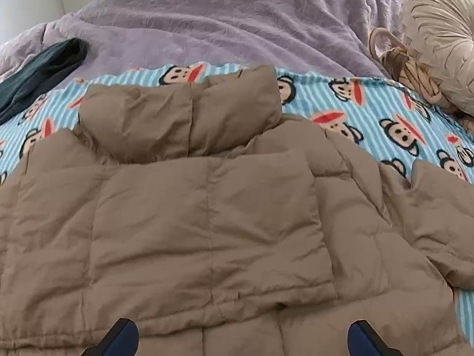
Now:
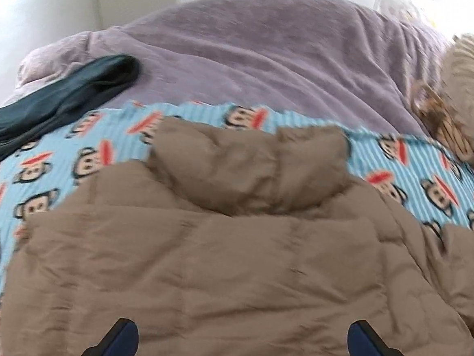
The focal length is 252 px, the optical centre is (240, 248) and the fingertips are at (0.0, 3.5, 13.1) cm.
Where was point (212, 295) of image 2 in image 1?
[116, 242]
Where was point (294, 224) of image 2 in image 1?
[213, 163]
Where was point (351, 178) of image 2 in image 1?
[287, 115]
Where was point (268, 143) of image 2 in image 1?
[189, 90]
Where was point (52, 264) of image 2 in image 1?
out of view
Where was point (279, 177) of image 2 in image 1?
[196, 120]
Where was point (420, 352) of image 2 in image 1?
[375, 302]
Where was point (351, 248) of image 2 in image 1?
[276, 180]
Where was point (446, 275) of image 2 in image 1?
[410, 213]
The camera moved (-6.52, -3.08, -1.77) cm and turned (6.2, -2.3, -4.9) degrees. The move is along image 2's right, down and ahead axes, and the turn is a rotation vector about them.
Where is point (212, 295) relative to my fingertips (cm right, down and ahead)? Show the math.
Match in image 1: (116, 242)
Lens distortion: too large to triangulate
Estimated depth ≈ 19.7 cm
Right of the camera = (x - centre x) * depth / focal length = (212 - 240) * 19.7 / 252 = -2.2 cm
Down from the camera = (y - centre y) * depth / focal length = (295 - 248) * 19.7 / 252 = 3.7 cm
From the fingertips = (right, down, depth) - fingertips = (-2.2, 3.7, 19.7) - (0.0, 3.5, 13.1) = (-2.2, 0.2, 6.6) cm
Between the fingers? no
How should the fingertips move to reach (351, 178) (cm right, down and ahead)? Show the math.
Match in image 1: (287, 115)
Lens distortion: too large to triangulate
Estimated depth ≈ 28.9 cm
Right of the camera ≈ 14.1 cm
Down from the camera ≈ -8.9 cm
From the fingertips = (right, down, depth) - fingertips = (14.1, -8.9, 28.9) - (0.0, 3.5, 13.1) = (14.1, -12.4, 15.8) cm
Between the fingers? no
